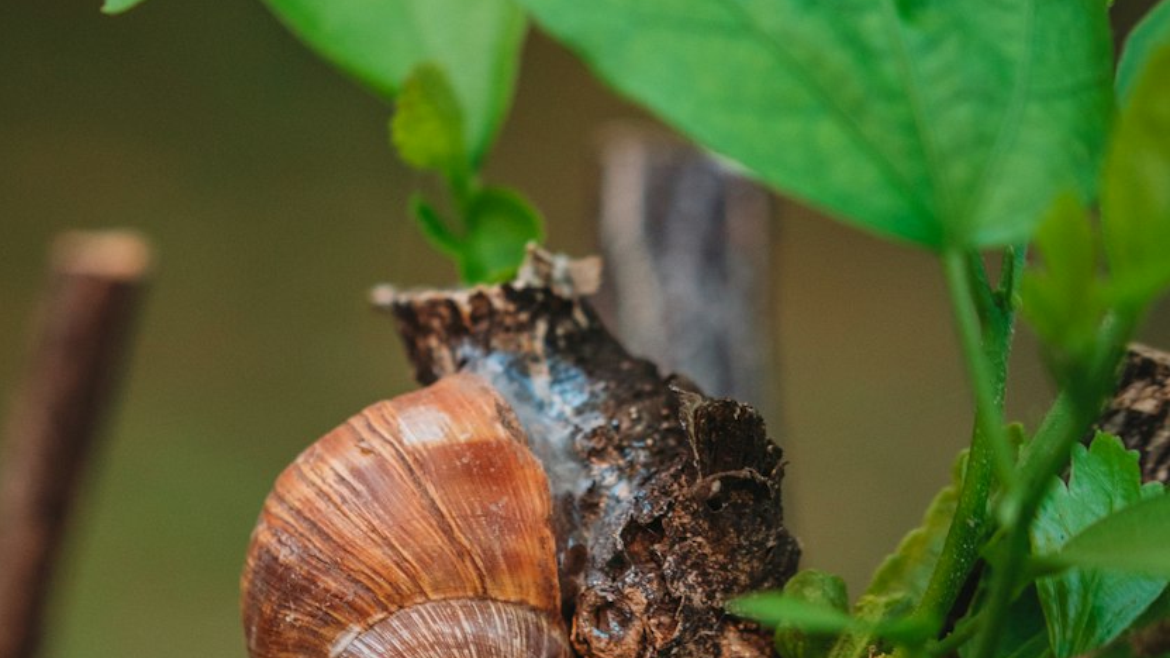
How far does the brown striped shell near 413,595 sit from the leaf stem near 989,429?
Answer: Around 6.3 cm
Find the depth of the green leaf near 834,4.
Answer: Around 17.6 cm
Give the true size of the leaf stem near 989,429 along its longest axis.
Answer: Around 3.2 cm
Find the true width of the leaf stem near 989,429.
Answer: Around 0.2 cm
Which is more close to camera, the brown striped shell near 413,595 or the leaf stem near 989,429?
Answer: The leaf stem
